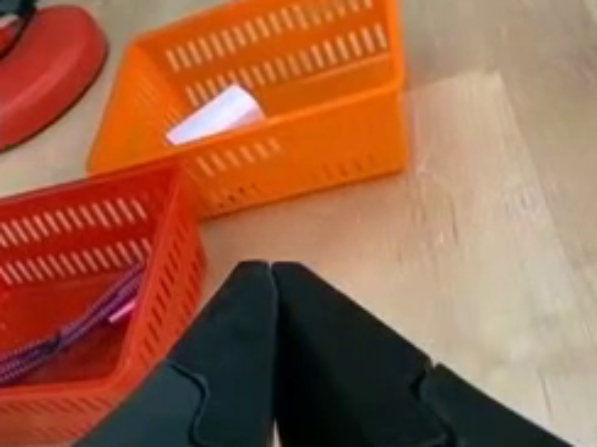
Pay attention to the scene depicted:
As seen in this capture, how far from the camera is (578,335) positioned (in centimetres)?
28.4

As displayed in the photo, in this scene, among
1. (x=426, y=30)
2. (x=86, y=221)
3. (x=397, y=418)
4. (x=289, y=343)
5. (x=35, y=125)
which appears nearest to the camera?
(x=397, y=418)

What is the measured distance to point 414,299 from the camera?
0.319m

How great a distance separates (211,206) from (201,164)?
0.107ft

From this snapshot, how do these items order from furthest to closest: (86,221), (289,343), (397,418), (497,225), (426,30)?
(426,30) > (86,221) > (497,225) > (289,343) > (397,418)

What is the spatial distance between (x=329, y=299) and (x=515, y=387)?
0.205 meters

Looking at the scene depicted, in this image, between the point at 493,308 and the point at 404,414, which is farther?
the point at 493,308

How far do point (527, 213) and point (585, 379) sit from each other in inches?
2.97

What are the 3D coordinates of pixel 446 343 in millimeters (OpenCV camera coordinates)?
(52, 43, 301)

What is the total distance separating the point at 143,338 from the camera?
0.294 m

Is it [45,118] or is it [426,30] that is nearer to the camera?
[426,30]

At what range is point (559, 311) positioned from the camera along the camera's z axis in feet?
0.962

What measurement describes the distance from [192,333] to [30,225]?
12.64 inches

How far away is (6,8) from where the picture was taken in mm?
582

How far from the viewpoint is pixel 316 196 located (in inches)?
14.81

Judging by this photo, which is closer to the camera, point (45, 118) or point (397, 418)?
point (397, 418)

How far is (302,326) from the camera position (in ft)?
0.291

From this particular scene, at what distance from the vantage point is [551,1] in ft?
1.335

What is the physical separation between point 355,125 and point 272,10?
0.109m

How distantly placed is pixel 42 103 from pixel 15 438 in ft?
0.870

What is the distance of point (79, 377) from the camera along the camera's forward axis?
0.354 meters

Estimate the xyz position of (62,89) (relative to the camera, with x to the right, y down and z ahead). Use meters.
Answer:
(-0.163, -0.092, 0.525)

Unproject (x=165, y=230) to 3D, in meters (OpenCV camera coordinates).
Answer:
(-0.055, 0.003, 0.320)
